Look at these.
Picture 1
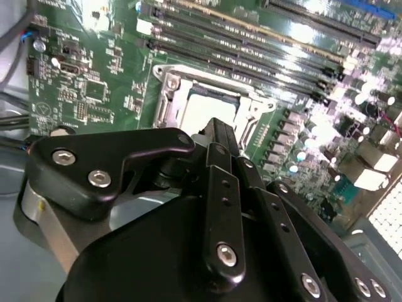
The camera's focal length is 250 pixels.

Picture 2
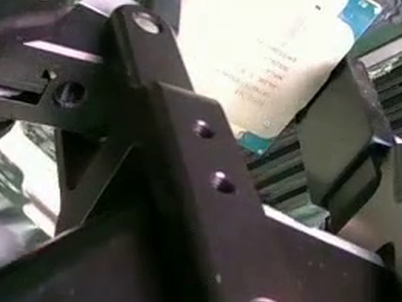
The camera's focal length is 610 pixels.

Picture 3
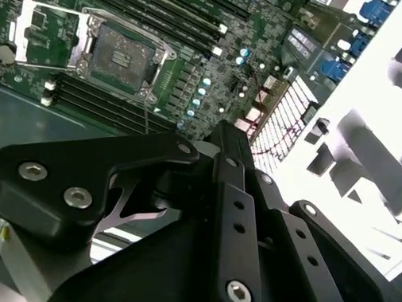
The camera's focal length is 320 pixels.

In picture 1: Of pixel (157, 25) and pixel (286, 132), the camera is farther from pixel (286, 132).
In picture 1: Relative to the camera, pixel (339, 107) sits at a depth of twenty-one centimetres.
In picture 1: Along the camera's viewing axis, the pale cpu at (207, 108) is twenty centimetres out.
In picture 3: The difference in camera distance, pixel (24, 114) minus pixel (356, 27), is thirteen centimetres.
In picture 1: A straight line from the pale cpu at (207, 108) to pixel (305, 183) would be thirteen centimetres long.
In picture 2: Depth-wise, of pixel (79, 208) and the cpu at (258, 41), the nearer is pixel (79, 208).
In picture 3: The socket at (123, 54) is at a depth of thirty-four centimetres.
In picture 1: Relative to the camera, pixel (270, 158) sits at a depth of twenty-three centimetres.
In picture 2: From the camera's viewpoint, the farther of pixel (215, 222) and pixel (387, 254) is pixel (387, 254).
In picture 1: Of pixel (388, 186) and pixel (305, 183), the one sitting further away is pixel (305, 183).
